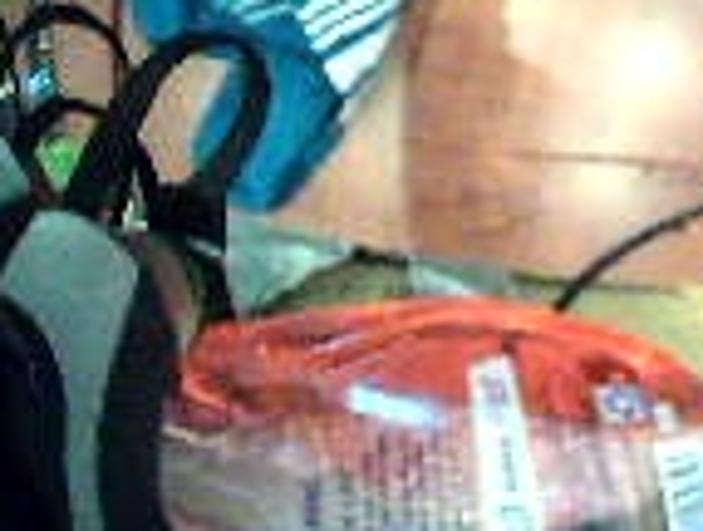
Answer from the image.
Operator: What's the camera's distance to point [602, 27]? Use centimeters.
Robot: 13.9 centimeters
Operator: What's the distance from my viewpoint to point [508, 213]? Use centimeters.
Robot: 26.4 centimeters
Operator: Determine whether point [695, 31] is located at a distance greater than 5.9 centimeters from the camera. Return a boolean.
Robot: true
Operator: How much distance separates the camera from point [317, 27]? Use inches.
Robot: 5.9 inches
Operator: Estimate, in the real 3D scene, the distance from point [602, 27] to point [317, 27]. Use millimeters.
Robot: 151 millimeters
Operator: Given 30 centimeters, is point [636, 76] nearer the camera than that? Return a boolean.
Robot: true
